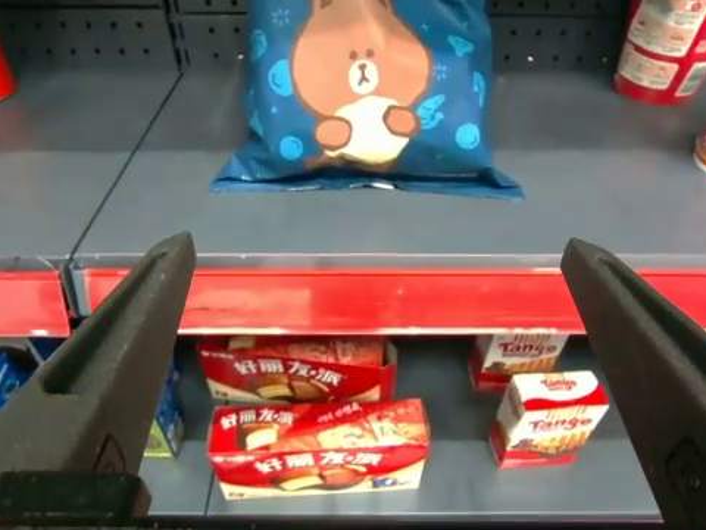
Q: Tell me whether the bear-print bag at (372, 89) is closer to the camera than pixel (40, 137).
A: yes
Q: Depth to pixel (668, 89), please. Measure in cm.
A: 42.8 cm
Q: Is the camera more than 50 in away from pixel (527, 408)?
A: no
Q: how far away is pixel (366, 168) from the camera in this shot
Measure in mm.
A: 316 mm
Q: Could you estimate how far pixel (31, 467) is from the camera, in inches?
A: 2.5 in
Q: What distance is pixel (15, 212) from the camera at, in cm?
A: 31.3 cm
